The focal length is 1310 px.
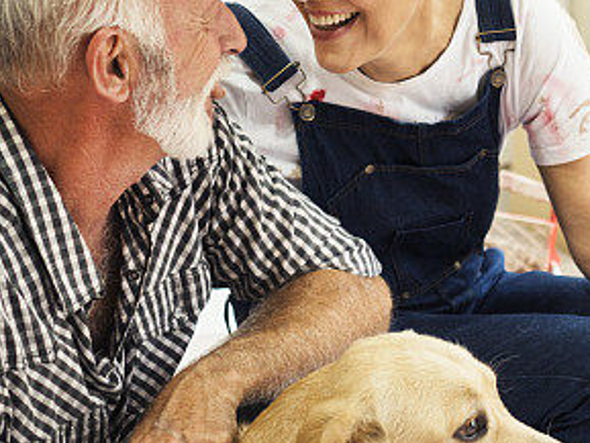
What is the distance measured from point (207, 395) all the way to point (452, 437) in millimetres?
285

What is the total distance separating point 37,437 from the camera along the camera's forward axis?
4.83 ft

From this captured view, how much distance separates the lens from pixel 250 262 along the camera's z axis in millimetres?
1750

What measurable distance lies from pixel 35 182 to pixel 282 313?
395mm

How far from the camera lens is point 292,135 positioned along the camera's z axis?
2.01 metres

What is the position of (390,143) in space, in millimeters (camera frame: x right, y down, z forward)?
(146, -118, 2002)

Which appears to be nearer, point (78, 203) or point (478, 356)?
point (78, 203)

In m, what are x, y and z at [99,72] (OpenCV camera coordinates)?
(-0.20, -0.15, 1.43)

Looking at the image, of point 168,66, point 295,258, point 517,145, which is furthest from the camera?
point 517,145

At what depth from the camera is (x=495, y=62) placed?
201cm

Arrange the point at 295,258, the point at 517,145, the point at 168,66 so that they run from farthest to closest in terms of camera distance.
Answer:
1. the point at 517,145
2. the point at 295,258
3. the point at 168,66

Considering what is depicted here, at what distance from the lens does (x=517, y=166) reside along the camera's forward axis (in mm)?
3840

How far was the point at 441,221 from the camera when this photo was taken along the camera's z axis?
2.06 meters

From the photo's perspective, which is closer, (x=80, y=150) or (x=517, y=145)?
(x=80, y=150)

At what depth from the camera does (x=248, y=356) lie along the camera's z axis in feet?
5.25

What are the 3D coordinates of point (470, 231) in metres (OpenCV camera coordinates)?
(0.28, 0.02, 2.09)

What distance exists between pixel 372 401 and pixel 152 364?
329 mm

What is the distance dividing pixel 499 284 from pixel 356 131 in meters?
0.37

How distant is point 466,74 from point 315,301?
0.51 metres

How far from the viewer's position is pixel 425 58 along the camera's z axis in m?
2.00

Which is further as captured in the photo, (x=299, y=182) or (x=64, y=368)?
(x=299, y=182)

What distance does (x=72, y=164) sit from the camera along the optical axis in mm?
1479

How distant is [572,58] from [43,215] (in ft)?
3.09
